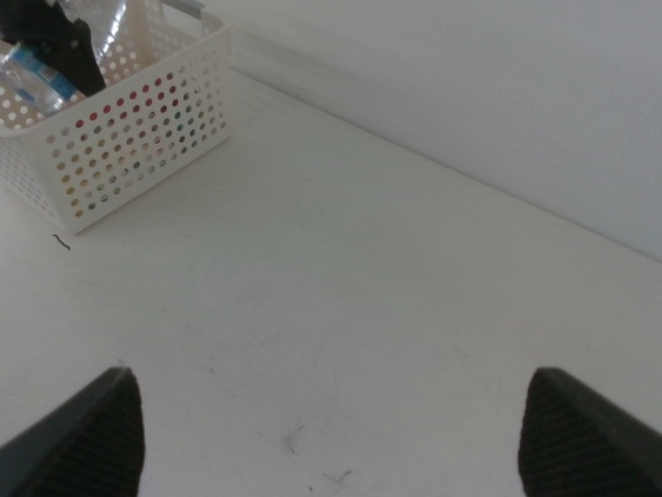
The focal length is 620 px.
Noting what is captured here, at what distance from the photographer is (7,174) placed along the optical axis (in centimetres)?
62.6

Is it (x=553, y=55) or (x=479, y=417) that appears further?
(x=553, y=55)

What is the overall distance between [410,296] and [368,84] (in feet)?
0.916

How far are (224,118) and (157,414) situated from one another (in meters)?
0.364

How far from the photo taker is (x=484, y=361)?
0.561 meters

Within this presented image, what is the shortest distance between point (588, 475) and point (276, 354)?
1.522 feet

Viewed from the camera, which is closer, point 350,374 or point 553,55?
point 350,374

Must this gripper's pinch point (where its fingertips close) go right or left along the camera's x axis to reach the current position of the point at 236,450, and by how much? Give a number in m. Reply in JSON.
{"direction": "left", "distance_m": 0.075}

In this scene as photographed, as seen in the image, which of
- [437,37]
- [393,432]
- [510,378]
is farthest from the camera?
[437,37]

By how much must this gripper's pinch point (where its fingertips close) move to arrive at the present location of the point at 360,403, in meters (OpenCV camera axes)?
(0.024, 0.097, 0.401)

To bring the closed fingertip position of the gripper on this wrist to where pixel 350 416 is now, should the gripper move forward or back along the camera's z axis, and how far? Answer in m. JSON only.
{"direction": "forward", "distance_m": 0.393}

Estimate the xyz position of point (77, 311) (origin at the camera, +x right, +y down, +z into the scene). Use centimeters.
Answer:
(-23.7, 5.9, 57.6)

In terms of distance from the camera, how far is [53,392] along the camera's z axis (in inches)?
20.49

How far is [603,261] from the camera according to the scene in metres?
0.640

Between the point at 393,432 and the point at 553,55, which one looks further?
the point at 553,55

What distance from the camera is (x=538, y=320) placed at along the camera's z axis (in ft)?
1.943

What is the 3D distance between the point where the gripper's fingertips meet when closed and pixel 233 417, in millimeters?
411

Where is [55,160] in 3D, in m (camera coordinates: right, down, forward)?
(-0.251, -0.080, 0.560)

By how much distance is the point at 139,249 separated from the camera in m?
0.627

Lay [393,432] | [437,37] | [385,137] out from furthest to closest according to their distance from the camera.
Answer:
[385,137], [437,37], [393,432]

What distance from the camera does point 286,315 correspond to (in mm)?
576

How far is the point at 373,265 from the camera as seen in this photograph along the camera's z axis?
0.622 meters

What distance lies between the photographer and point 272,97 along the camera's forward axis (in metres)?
0.811

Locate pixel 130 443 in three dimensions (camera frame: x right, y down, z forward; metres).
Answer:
(-0.035, 0.034, 0.108)

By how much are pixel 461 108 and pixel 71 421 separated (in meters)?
0.642

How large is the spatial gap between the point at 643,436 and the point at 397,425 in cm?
43.7

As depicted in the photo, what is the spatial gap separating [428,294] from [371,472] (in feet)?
0.609
